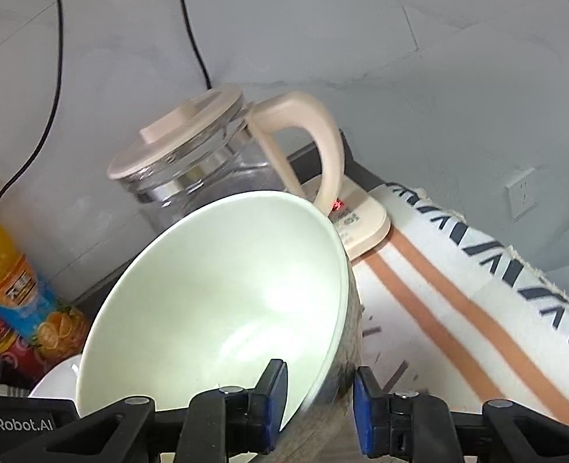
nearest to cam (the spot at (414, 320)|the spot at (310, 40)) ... spot at (414, 320)
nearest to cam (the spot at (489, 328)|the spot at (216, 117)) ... spot at (489, 328)
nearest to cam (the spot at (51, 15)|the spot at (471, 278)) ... spot at (471, 278)
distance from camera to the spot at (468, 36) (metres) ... 0.584
